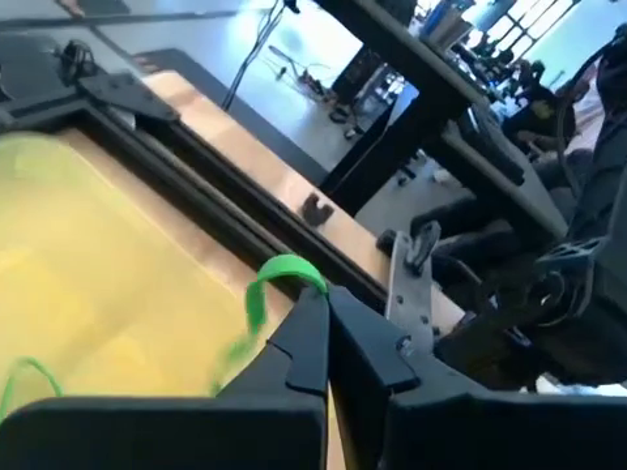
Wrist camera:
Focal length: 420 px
Which is nearer to the camera, would you say: point [352, 214] or point [499, 39]?

Point [352, 214]

What's the camera depth reading for point [619, 323] (centimetres)?

28.1 cm

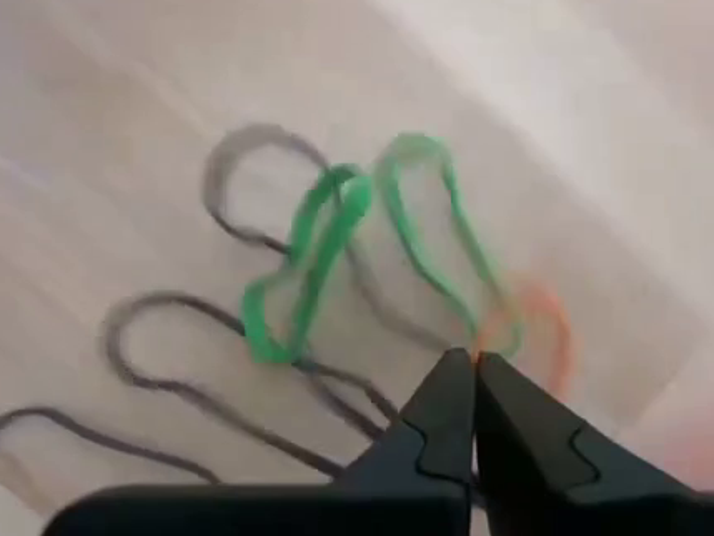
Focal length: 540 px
What's the camera depth reading for point [350, 187] (centimetres)?

18.0 cm

